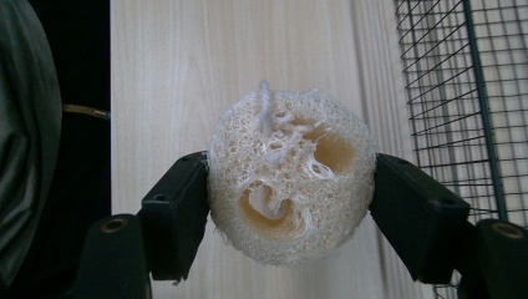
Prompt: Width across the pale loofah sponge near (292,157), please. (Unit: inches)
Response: I'd estimate 2.2 in.

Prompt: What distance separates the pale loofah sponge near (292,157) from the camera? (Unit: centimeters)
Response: 8.5 cm, roughly.

